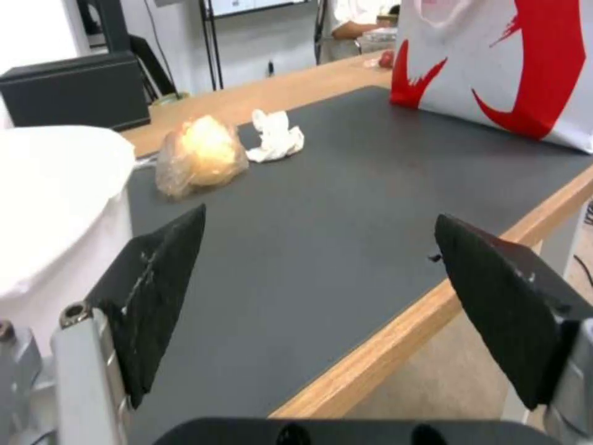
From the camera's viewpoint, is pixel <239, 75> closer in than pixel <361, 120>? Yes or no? No
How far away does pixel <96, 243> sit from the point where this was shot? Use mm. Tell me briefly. Pixel <96, 243> sits about 139 millimetres away.
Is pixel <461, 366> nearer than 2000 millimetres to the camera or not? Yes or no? Yes
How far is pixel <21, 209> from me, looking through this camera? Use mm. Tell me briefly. Approximately 235 millimetres.
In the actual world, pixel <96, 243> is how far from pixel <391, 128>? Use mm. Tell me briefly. It comes to 407 millimetres.
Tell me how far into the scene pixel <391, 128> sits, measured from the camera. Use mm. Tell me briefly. Roughly 449 millimetres.
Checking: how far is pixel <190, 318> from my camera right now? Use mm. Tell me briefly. Somewhere near 218 millimetres.
